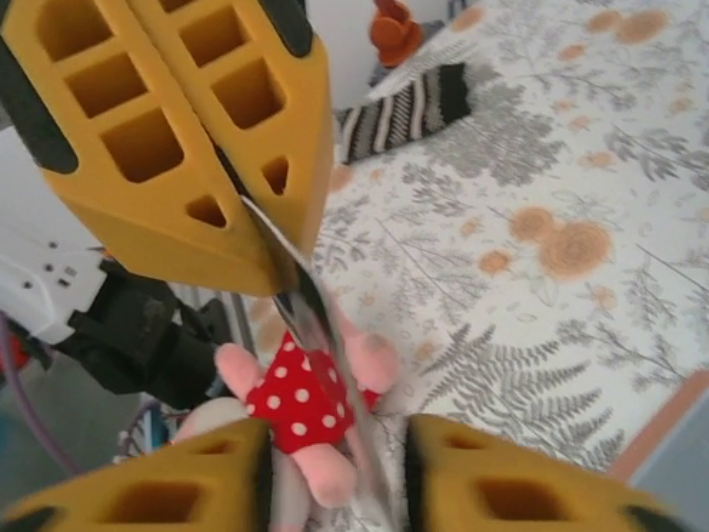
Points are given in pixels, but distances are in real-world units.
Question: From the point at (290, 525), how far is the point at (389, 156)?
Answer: 35.2 centimeters

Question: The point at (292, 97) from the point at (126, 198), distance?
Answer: 3.2 centimeters

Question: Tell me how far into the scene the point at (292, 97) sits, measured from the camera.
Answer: 9.5 centimeters

